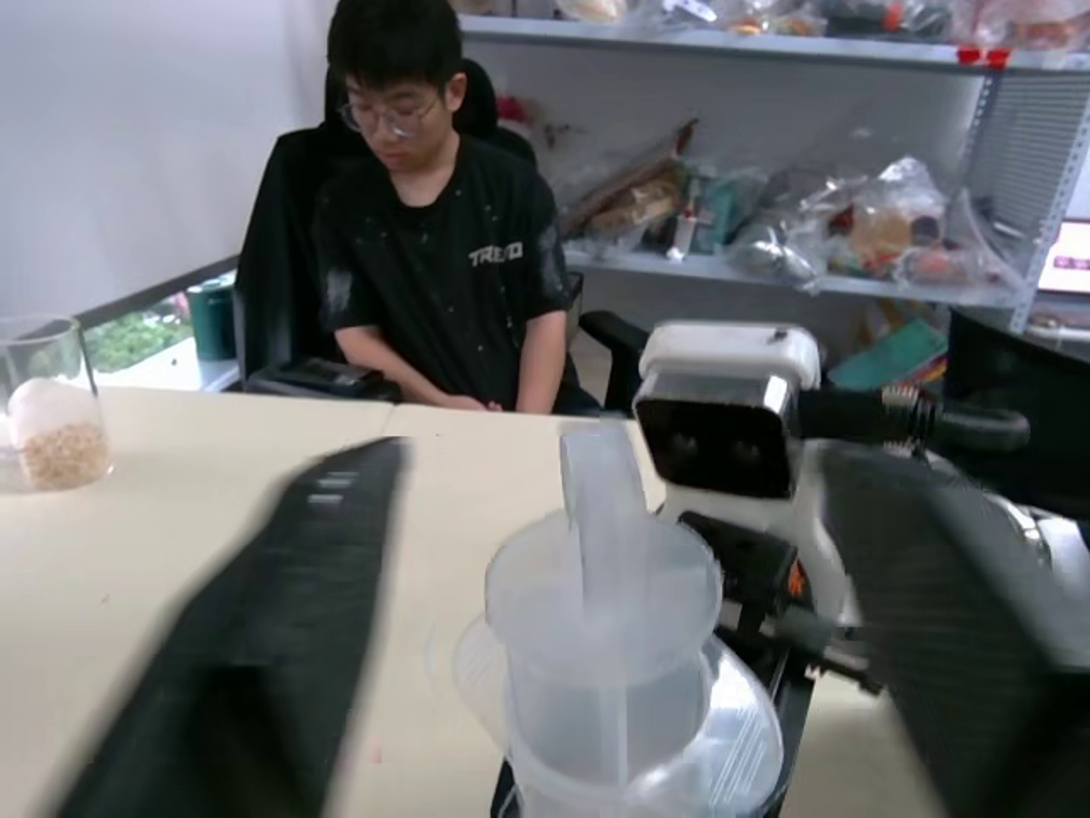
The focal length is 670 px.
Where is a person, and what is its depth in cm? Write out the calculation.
Location: (433, 239)
Edge pixels: (314, 236), (549, 188)
Size in the image = √((549 - 314)² + (236 - 188)²) = 240 px
Real size ≈ 38.5 cm
Depth = focal length × real size / size in the image = 670 × 38.5 / 240 = 107.5 cm
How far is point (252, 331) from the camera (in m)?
1.199
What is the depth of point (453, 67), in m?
0.906
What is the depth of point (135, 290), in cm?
102.5
